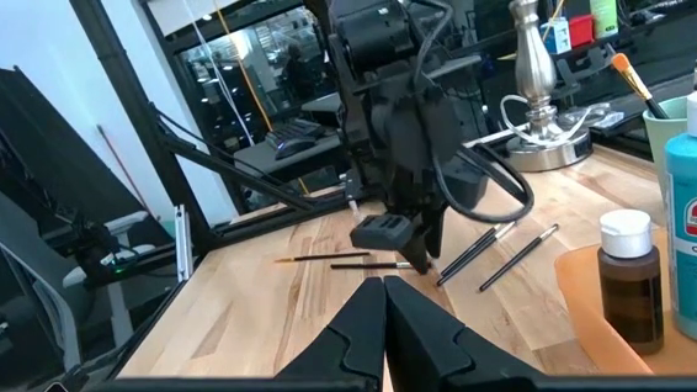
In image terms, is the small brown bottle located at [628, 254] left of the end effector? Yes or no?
no

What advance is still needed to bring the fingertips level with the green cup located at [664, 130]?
272 mm

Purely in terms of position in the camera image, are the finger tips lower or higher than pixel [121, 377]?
higher

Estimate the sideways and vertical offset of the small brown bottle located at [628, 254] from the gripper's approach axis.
162 mm to the right / 50 mm down

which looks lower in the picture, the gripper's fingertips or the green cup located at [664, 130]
the gripper's fingertips

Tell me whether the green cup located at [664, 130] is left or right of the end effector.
right

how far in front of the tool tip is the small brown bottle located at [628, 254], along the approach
128 mm

